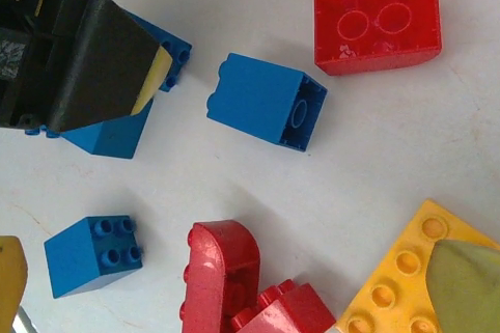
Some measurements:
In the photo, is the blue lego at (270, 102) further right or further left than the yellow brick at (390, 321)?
Left
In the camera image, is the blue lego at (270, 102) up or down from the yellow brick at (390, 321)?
Up
